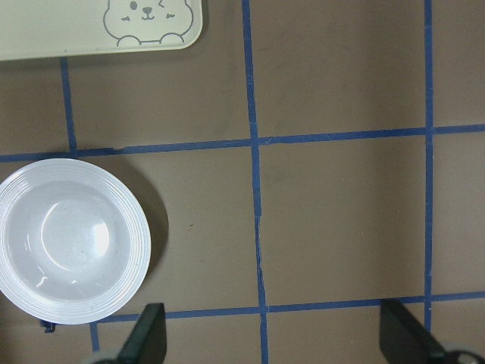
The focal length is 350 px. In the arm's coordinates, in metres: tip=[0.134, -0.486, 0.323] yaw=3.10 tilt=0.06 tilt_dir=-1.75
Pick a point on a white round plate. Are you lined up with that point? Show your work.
White round plate: pixel (74, 233)
Where the gripper would land: (251, 210)
Error right in the image ≈ -0.246 m
Error up in the image ≈ -0.027 m
Image right, in the arm's axes = (cos(yaw), sin(yaw)) = (cos(3.10), sin(3.10)) = (-0.999, 0.042)
Image up, in the arm's axes = (-sin(yaw), cos(yaw)) = (-0.042, -0.999)
Move = error right × image right + error up × image up = -0.246 × (-0.999, 0.042) + (-0.027) × (-0.042, -0.999) = (0.247, 0.017) m
New position = tip + move = (0.134, -0.486) + (0.247, 0.017) = (0.381, -0.469) m
Length of the move = √(0.247² + 0.017²) = 0.248 m
Lined up (within 0.02 m)? 0.248 ≥ 0.02, so no
